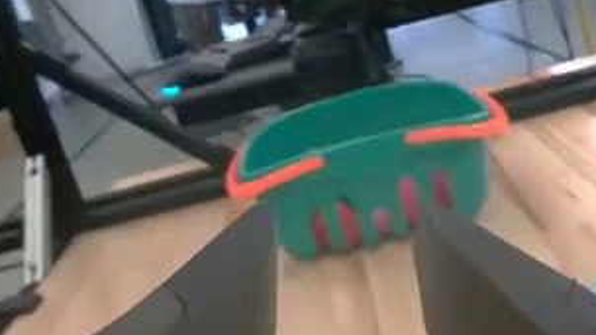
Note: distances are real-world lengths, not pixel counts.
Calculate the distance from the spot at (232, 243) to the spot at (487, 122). approximately 43.8 centimeters
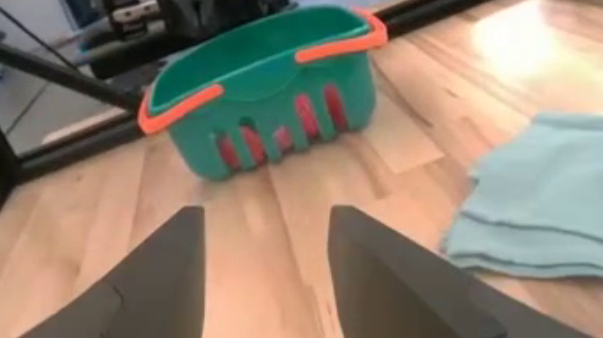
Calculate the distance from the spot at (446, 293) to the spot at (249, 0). approximately 56.4 centimeters
